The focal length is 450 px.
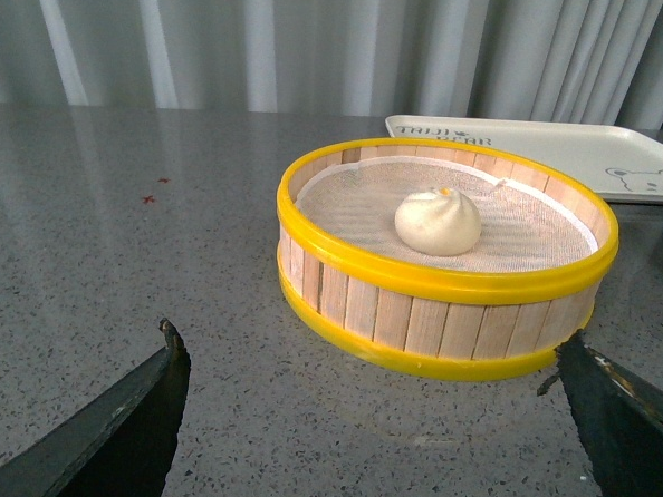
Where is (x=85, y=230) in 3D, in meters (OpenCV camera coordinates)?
(-0.202, -0.015, 0.365)

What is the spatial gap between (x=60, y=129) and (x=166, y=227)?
1.190 feet

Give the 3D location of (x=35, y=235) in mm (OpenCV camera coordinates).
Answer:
(-238, -10, 354)

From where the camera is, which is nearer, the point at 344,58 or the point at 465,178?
the point at 465,178

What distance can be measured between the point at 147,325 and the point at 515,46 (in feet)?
2.158

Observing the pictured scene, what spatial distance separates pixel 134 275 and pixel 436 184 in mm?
253

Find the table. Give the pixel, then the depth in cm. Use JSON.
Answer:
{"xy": [141, 244], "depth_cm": 34.8}

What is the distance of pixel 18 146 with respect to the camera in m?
0.539

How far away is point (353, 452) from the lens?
0.643 ft

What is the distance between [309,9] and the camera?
0.660 metres

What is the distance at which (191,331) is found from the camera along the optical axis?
0.262 metres

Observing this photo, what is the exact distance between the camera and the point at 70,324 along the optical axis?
0.262 meters

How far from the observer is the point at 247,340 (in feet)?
0.844

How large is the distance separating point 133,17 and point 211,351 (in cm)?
60.8

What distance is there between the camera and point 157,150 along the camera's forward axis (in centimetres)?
54.5

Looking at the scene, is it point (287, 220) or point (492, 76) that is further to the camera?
point (492, 76)

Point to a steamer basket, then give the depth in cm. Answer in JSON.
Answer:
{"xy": [420, 321], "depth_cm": 22.1}

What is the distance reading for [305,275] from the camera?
25.5 cm

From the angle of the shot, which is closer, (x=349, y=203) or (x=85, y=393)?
(x=85, y=393)
